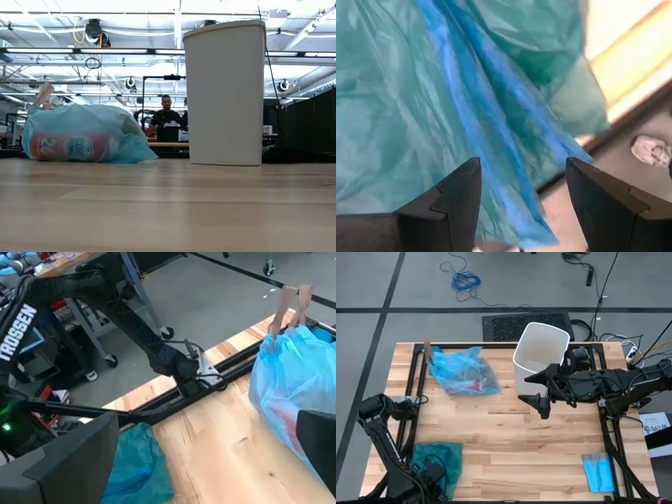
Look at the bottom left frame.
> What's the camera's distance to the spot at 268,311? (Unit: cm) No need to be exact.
Roughly 233 cm
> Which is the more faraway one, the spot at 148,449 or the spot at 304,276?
The spot at 304,276
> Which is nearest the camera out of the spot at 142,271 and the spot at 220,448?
The spot at 220,448
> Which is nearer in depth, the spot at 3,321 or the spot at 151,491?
The spot at 3,321
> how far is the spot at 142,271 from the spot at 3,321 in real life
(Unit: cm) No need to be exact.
Roughly 455 cm
